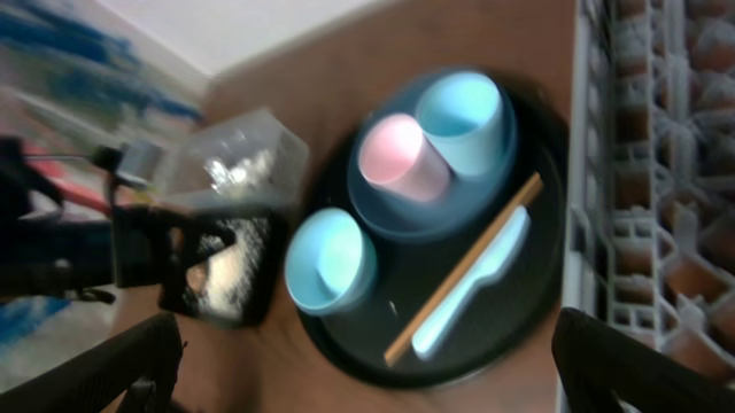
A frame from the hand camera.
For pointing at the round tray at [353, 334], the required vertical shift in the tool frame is down.
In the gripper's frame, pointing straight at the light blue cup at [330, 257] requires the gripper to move down.
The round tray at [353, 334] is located 34.9 cm from the end effector's fingertips.
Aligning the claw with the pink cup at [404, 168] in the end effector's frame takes 3.9 cm to the right and 5.3 cm down.
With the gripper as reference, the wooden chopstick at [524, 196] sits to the right.
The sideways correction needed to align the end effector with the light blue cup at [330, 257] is 4.7 cm to the left.
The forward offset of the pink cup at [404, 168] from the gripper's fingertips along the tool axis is 29.0 cm.
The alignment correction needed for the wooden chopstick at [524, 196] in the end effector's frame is 15.3 cm to the right and 7.1 cm down.
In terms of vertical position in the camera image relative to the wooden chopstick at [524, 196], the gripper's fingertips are further down.
